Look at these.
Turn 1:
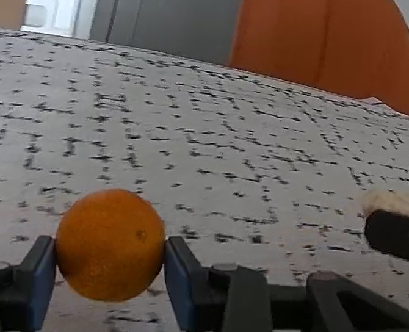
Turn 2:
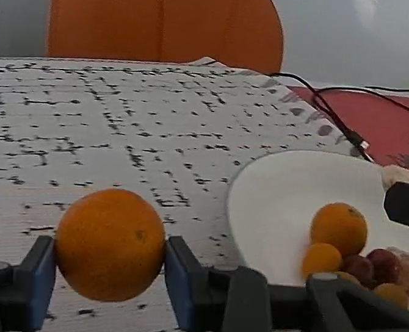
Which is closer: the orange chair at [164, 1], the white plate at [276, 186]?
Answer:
white plate
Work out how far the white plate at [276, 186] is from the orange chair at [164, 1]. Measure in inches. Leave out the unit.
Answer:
23.1
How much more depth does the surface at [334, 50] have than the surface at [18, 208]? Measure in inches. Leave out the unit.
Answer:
33.3
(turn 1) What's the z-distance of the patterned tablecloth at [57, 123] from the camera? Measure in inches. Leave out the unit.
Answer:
11.9
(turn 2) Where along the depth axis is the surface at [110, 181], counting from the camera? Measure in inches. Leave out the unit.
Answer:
11.7
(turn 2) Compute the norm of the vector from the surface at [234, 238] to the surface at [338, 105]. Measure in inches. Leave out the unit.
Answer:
16.3
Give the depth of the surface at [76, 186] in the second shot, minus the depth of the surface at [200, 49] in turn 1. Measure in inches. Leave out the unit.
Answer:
-57.8
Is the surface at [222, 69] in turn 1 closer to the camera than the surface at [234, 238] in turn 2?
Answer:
Nope
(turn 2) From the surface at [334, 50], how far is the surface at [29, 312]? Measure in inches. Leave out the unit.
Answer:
43.9
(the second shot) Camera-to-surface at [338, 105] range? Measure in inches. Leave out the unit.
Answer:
23.0
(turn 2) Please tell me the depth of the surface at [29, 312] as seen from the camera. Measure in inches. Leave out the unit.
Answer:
3.7
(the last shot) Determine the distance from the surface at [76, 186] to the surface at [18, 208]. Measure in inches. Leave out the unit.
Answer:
1.8
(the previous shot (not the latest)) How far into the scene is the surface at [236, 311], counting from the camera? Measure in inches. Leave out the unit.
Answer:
3.4
